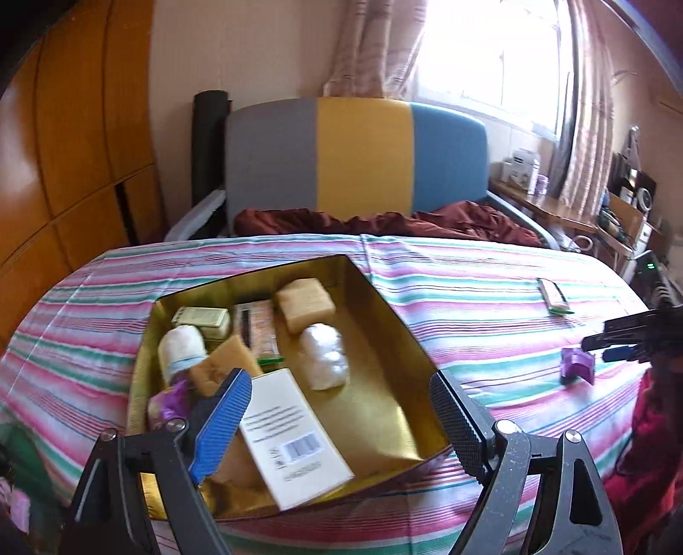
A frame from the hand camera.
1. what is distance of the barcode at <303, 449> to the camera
14.3 cm
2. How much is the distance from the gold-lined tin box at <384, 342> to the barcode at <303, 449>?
17.4 cm
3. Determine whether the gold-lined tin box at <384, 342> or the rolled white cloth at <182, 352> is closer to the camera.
the rolled white cloth
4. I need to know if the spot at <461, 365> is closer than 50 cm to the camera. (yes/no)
yes
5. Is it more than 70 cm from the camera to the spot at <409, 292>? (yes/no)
no
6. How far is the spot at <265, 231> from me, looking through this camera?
55.2 cm
